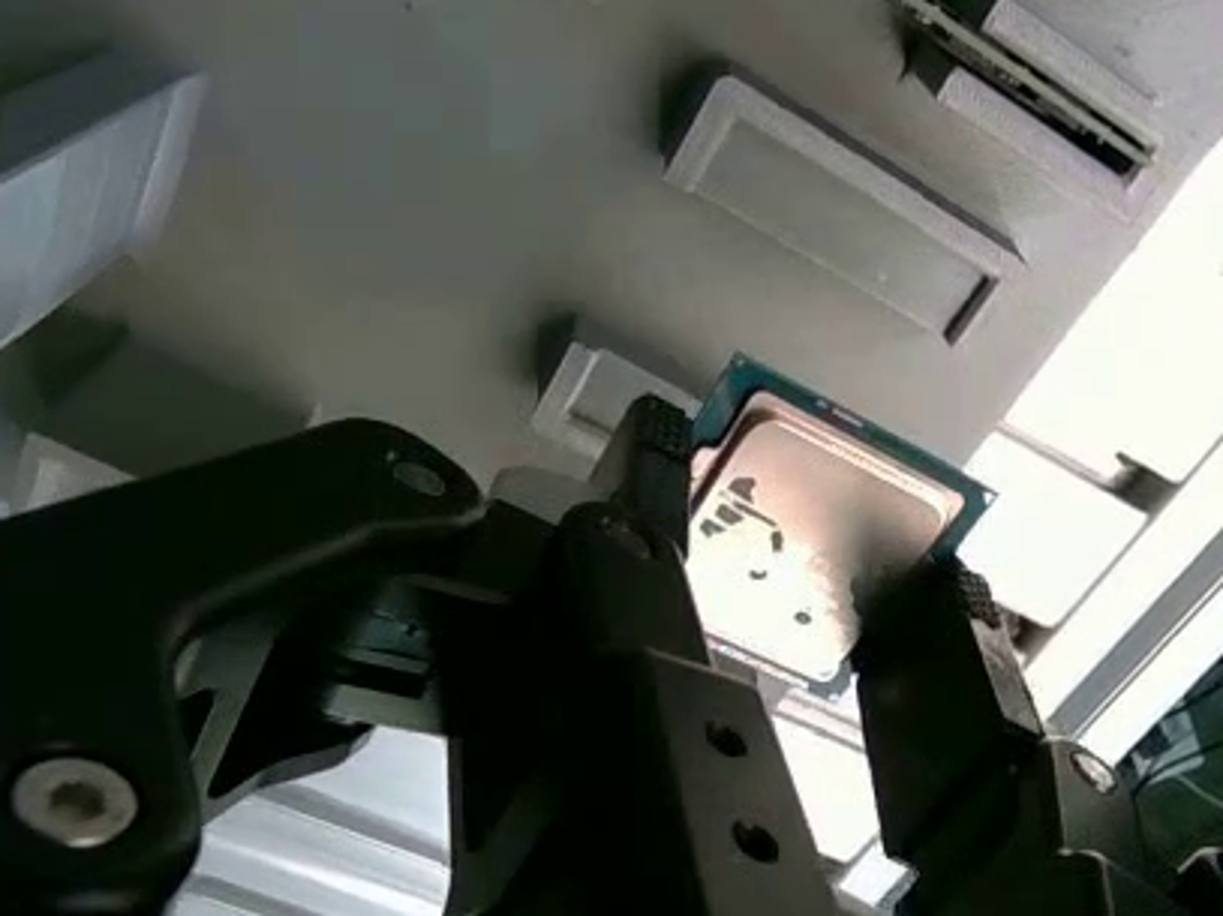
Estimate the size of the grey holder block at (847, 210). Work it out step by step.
Actual span ≈ 5.5 cm
Endpoints: (691, 121), (991, 293)
Span in the image = √((991 − 691)² + (293 − 121)²) = 346 px
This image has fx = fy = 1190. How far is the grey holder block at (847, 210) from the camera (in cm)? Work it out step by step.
Depth = focal length × actual span / span in the image = 1190 × 5.5 / 346 = 18.9 cm
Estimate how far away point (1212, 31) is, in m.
0.179
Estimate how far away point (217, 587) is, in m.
0.085
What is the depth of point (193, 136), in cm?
18.6
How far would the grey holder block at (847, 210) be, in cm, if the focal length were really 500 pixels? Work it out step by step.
Depth = focal length × actual span / span in the image = 500 × 5.5 / 346 = 7.9 cm
